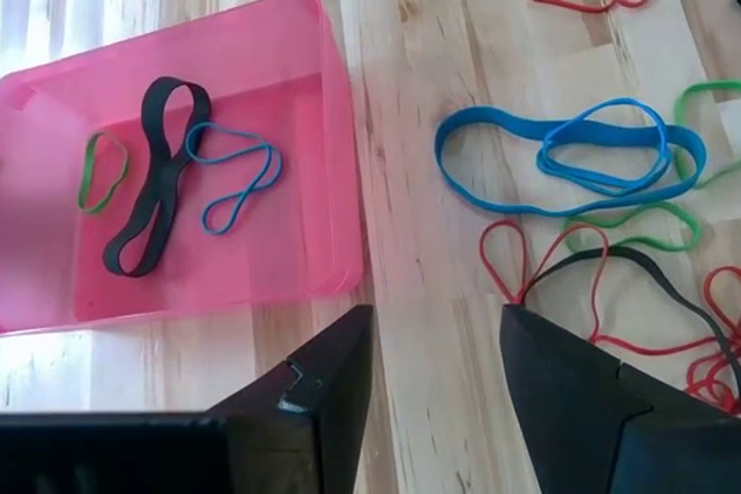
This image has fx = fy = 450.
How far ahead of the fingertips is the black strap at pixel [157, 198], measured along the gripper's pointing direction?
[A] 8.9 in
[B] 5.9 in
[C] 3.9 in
[A]
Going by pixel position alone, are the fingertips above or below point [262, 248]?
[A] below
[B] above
[A]
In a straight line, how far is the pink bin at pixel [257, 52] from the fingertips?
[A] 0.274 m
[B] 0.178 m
[A]
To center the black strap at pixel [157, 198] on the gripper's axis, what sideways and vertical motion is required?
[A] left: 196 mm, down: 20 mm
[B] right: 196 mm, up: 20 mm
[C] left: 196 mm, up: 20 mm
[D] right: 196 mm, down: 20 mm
[A]
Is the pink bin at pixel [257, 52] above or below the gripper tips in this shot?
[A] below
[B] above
[B]
